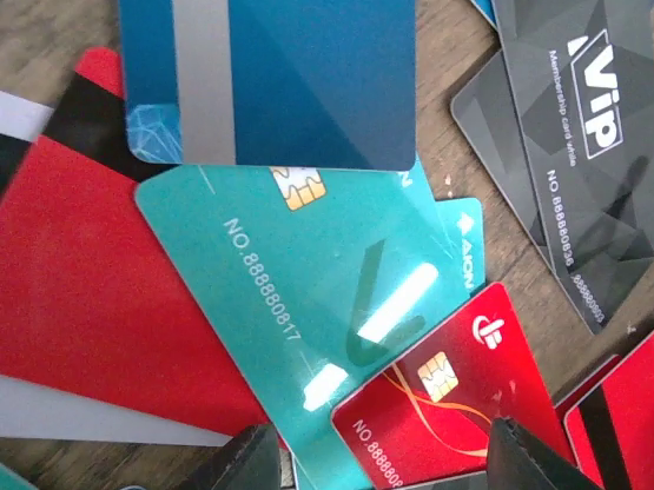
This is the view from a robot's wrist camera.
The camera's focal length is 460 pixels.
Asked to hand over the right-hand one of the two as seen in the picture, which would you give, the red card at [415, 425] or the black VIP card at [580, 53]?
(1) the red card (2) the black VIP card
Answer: 2
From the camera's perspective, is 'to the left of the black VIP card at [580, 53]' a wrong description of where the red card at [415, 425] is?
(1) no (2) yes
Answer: 1
